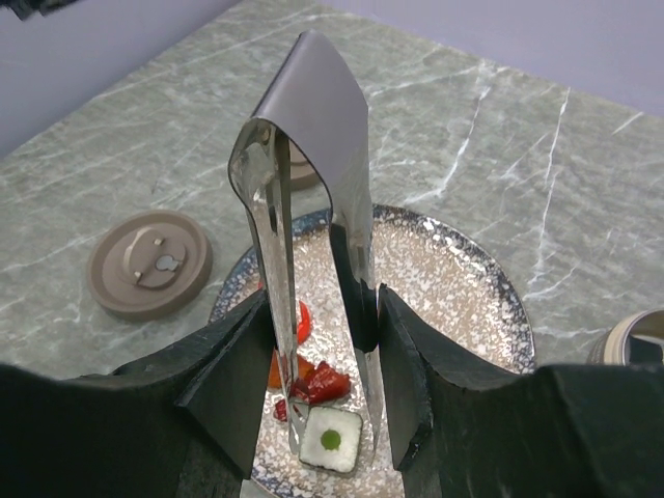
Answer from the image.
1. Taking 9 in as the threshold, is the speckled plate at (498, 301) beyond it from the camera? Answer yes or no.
yes
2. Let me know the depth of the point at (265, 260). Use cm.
10.8
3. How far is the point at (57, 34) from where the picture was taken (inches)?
20.3
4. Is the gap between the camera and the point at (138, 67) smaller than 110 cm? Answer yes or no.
yes
